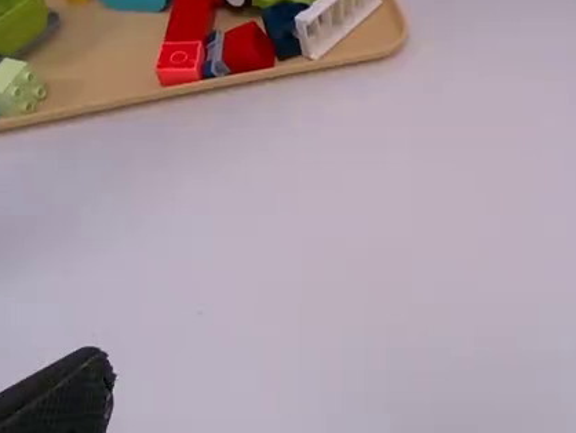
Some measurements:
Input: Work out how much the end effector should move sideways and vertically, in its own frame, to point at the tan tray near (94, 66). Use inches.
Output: Left by 9.1in, then down by 1.5in.
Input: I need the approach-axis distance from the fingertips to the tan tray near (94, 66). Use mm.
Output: Around 369mm.
